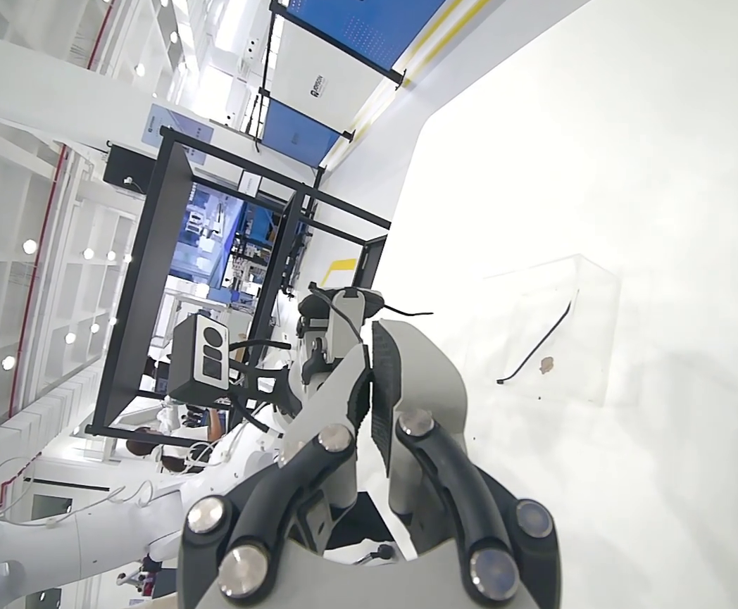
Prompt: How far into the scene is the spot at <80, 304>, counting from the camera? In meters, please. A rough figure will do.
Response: 3.7 meters

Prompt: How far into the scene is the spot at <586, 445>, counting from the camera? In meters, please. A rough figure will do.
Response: 0.2 meters

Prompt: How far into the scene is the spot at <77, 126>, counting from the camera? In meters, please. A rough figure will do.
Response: 2.1 meters

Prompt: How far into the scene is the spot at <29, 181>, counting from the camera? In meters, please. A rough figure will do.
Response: 2.9 meters

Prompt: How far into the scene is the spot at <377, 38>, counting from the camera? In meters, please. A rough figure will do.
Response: 2.2 meters

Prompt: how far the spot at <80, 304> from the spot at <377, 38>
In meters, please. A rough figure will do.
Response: 3.9 meters

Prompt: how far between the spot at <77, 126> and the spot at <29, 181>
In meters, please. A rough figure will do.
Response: 1.4 meters

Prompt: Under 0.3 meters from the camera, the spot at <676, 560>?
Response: yes

